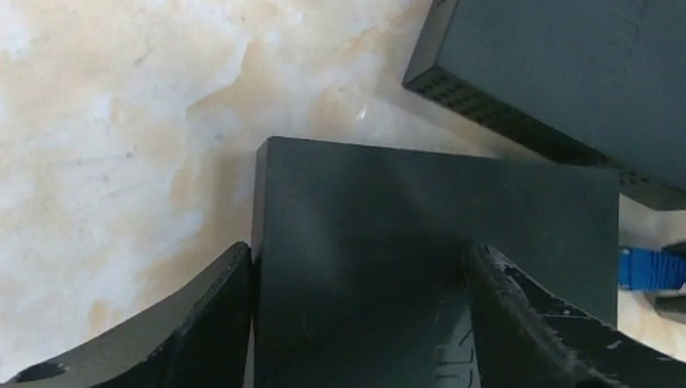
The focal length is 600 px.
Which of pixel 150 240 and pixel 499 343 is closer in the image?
pixel 499 343

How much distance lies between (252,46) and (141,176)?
0.153ft

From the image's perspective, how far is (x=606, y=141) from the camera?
16.5 cm

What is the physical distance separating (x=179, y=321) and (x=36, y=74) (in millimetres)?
91

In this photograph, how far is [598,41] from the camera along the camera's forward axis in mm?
166

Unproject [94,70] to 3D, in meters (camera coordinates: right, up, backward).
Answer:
(-0.064, 0.032, -0.155)

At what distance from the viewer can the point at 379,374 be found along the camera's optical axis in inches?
5.64

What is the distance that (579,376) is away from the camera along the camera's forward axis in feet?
0.238

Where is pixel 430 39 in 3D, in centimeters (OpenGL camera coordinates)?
(2.5, 4.3, -16.5)

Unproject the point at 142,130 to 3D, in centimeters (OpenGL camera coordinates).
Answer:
(-5.2, 1.7, -15.8)

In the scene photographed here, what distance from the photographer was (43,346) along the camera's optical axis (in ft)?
0.489

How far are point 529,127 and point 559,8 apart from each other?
0.112ft

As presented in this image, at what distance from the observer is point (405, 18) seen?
17.8 centimetres

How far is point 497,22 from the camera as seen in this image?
15.8 centimetres

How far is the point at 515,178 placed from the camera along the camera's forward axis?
155mm

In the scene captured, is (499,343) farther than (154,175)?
No

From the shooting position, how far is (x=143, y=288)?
0.510ft

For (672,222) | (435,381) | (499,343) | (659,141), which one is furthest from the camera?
(672,222)

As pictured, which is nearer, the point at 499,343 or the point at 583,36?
the point at 499,343

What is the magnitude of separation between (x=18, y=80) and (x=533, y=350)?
13.6 centimetres

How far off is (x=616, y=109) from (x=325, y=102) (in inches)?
3.28

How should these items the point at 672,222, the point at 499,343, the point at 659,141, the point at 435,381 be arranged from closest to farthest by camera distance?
the point at 499,343
the point at 435,381
the point at 659,141
the point at 672,222

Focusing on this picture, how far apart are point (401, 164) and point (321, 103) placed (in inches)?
1.42
